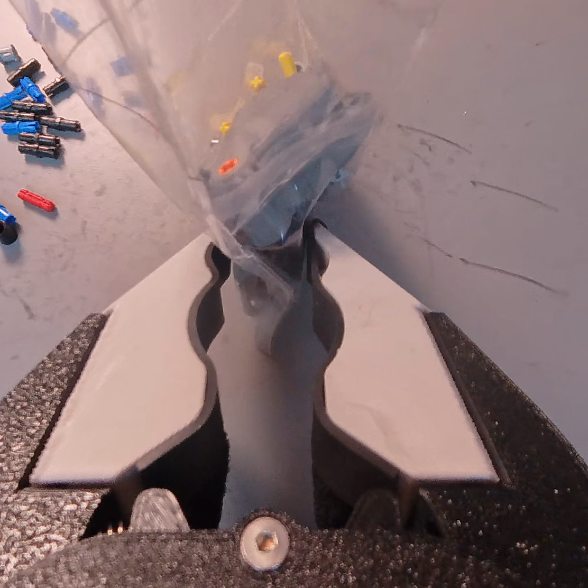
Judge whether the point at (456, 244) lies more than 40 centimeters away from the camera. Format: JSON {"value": false}
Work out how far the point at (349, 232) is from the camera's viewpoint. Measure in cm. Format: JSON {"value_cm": 17.7}
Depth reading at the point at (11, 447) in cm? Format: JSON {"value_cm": 6.7}
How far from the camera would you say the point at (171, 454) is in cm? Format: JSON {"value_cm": 6.7}
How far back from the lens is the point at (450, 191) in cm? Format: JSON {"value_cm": 18.4}
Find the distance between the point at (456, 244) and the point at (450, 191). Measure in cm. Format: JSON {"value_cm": 2.4}
